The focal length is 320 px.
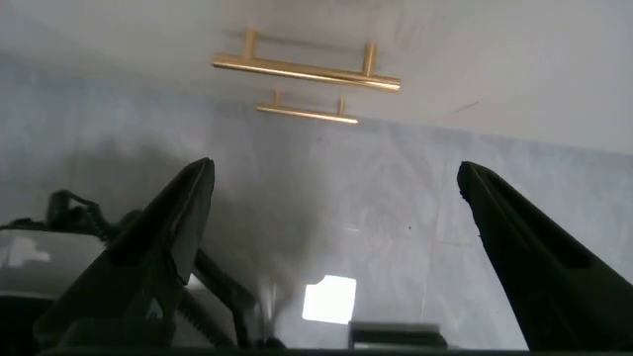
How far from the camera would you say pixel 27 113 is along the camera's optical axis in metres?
0.642

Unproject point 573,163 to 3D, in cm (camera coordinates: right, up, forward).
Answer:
(56.3, 3.1, 71.0)

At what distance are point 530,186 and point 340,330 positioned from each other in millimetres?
518

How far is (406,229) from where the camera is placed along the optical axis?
69.3cm

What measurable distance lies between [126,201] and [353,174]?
45.9cm

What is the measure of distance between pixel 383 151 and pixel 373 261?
0.233 meters

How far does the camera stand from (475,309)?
71.4 centimetres

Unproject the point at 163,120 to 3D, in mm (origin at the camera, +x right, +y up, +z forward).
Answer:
(-304, 115, 648)

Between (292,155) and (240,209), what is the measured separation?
151 mm

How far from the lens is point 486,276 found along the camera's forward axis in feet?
2.341

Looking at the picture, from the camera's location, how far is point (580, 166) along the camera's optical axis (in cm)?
71.1

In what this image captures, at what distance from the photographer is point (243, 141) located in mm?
659

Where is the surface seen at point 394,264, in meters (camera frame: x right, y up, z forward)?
(0.166, -0.185, 0.695)

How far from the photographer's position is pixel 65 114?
25.31 inches

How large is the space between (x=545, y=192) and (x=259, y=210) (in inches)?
24.39

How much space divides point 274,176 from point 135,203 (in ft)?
0.916

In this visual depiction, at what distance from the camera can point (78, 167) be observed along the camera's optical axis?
642mm

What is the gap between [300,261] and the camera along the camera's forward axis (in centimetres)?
68.1
